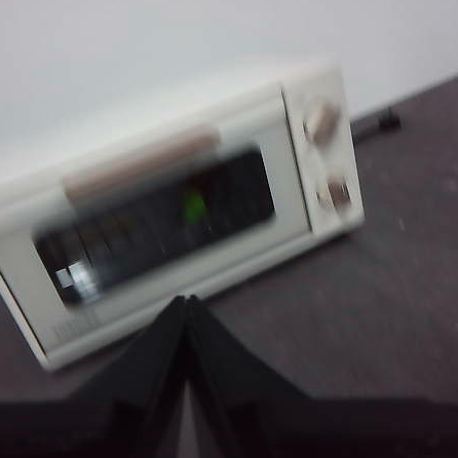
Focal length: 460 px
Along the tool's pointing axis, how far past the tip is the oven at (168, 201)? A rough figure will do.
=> ~30cm
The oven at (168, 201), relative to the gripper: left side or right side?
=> Left
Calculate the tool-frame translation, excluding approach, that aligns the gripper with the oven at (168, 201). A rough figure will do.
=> Left by 2cm / down by 6cm
